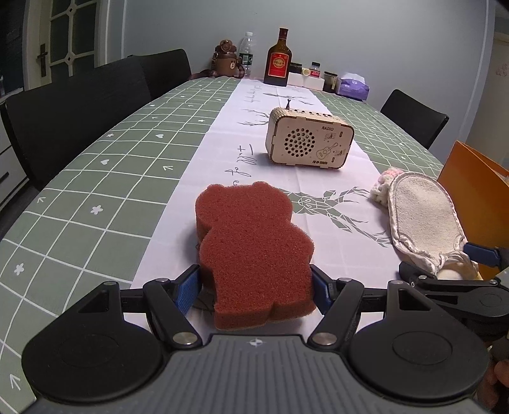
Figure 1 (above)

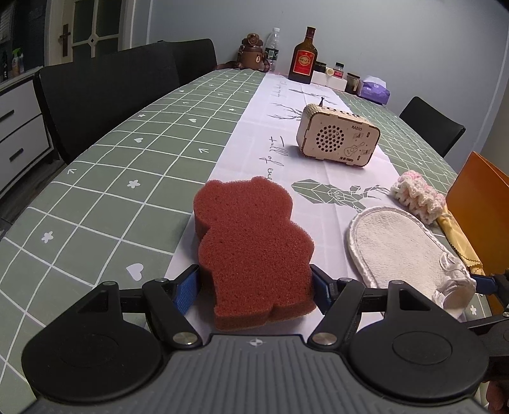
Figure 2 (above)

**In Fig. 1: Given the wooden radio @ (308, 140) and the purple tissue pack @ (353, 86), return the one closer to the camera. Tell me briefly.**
Going with the wooden radio.

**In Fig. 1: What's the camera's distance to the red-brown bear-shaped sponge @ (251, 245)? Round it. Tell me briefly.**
It's 14 cm away.

